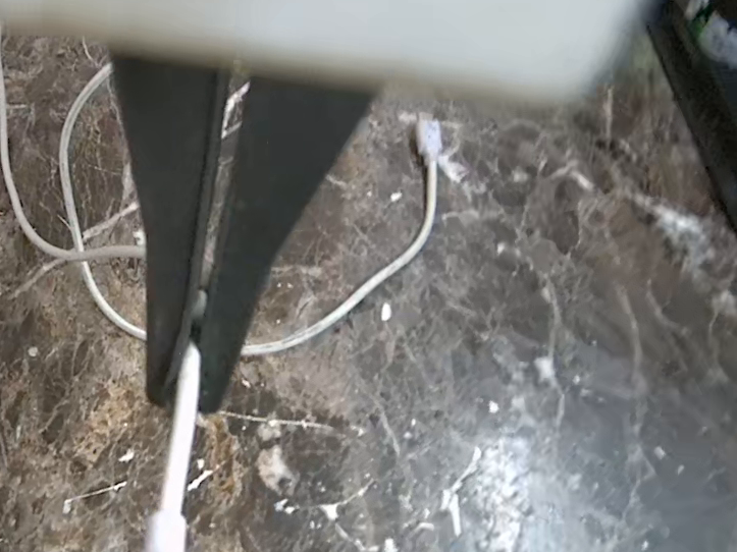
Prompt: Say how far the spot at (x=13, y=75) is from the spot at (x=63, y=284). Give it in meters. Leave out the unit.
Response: 0.128

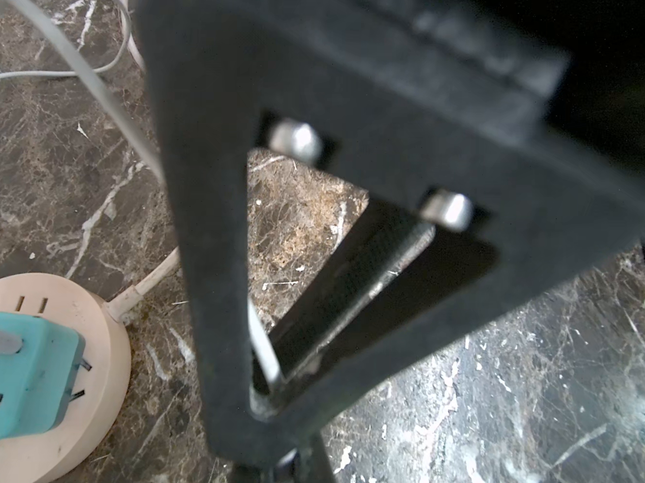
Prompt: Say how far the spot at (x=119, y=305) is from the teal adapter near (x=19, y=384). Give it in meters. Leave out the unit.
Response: 0.074

